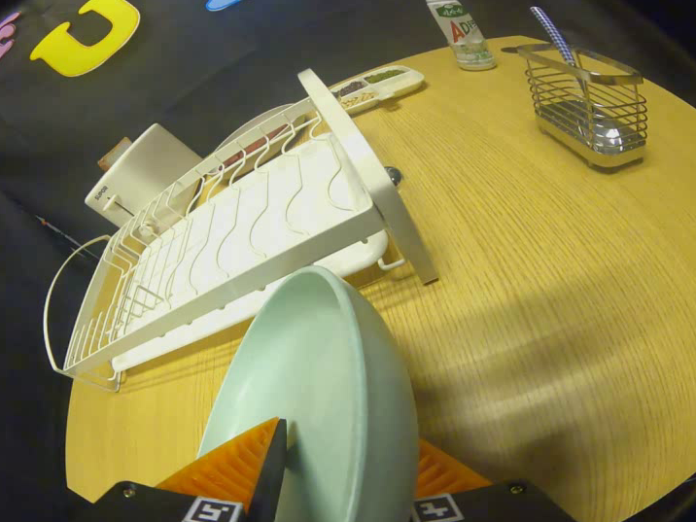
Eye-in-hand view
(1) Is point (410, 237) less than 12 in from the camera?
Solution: Yes
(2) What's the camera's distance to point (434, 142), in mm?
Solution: 326 mm
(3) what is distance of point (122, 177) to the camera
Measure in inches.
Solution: 13.8 in
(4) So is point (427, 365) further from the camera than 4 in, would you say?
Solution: Yes
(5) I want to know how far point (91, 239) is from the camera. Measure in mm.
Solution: 749 mm
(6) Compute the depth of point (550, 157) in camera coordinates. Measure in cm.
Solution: 23.8 cm
